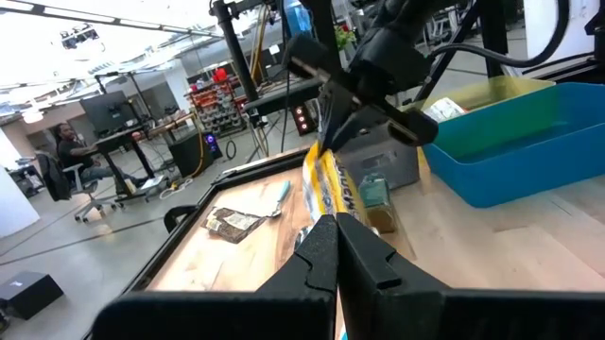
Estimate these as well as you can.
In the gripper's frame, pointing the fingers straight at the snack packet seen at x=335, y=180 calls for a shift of 18 mm right and 52 mm down.
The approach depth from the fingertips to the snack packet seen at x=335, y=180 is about 178 mm.
